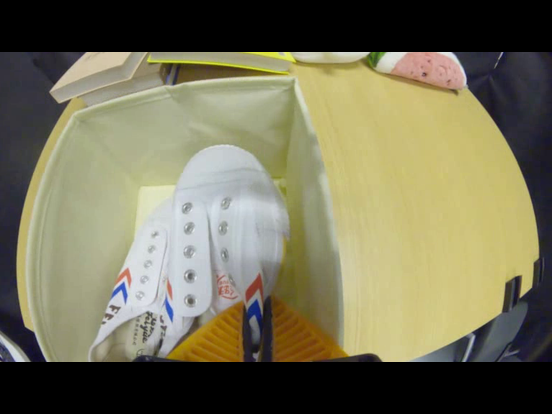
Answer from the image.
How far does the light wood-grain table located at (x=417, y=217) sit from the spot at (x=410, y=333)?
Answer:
5 inches
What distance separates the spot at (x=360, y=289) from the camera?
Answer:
7 inches
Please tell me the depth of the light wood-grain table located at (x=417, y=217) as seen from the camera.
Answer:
8 inches
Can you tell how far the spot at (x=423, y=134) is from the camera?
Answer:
9 inches
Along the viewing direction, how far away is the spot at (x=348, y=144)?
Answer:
9 inches
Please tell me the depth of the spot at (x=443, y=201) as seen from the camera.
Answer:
8 inches
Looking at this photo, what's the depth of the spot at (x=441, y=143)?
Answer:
9 inches
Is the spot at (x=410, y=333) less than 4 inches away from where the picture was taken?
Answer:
no
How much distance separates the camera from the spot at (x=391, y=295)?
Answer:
7 inches
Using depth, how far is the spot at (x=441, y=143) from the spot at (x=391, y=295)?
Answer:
9 inches
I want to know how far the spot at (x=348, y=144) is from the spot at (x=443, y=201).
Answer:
5 inches
